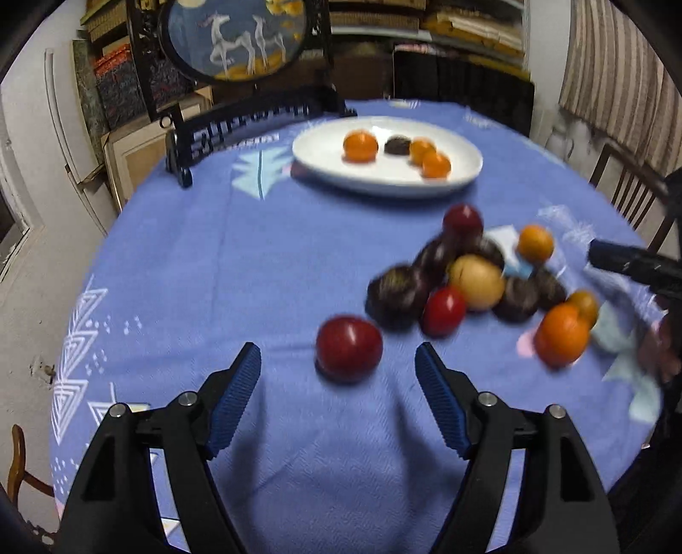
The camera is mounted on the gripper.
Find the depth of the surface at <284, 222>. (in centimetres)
25.6 centimetres

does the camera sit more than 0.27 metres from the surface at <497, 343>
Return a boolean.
false

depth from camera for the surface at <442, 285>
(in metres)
0.171 metres

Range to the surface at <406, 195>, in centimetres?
25.0 centimetres

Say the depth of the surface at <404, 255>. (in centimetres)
22.0 centimetres

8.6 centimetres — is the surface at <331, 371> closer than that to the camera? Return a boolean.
false

